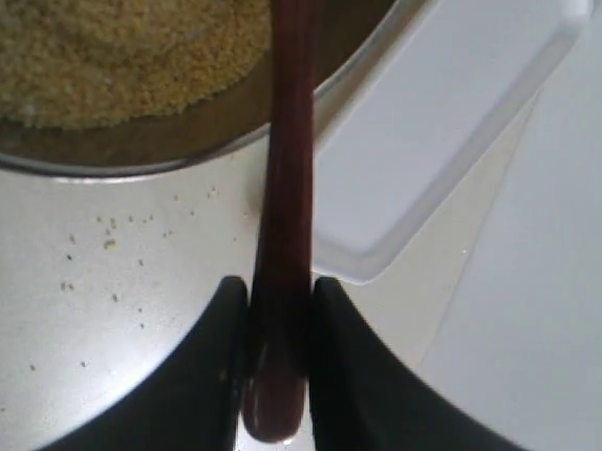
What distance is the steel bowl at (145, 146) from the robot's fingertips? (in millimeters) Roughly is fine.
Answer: 49 mm.
